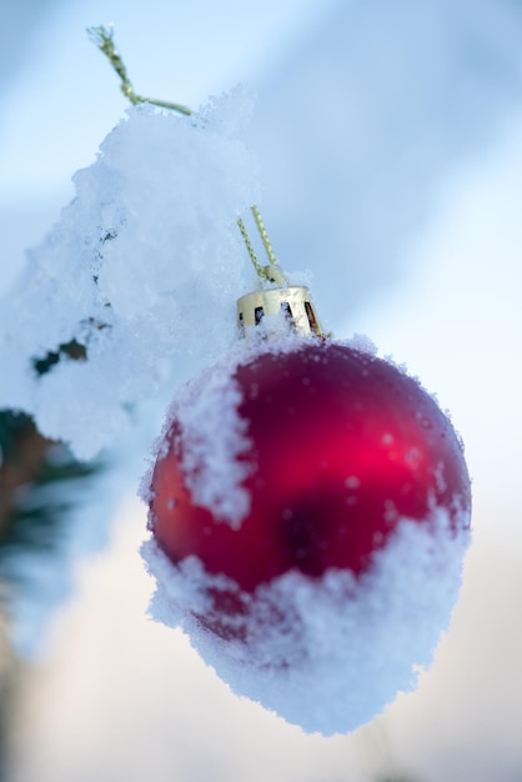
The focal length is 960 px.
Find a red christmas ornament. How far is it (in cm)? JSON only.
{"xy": [310, 467], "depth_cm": 16.5}
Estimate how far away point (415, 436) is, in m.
0.173
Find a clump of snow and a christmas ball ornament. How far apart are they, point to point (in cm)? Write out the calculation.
Clump of snow: pixel (327, 626), depth ≈ 17.2 cm
Christmas ball ornament: pixel (306, 516), depth ≈ 16.4 cm
Difference in the image plane ≈ 2.1 cm
Depth difference = 17.2 - 16.4 = 0.8 cm
Straight-line distance = sqrt(difference in the image plane^2 + depth difference^2) = sqrt(2.1^2 + 0.8^2) = 2.2 cm
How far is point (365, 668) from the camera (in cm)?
17.8
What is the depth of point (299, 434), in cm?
16.7
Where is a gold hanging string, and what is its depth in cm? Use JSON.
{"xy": [135, 100], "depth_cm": 21.7}
